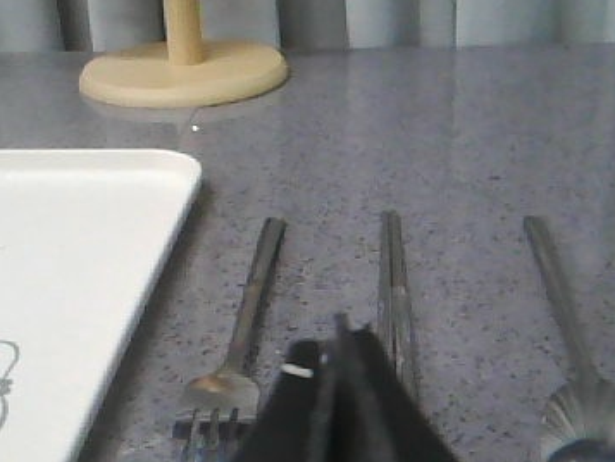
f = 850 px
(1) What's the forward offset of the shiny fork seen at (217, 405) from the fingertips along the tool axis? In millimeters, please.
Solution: around 122mm
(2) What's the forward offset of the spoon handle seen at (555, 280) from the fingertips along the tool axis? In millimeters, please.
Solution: around 197mm
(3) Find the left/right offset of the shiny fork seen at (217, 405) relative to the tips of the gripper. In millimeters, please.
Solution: 36mm to the left
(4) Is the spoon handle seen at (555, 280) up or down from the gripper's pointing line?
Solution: down
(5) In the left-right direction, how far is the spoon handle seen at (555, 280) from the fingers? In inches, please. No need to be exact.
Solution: 3in to the right
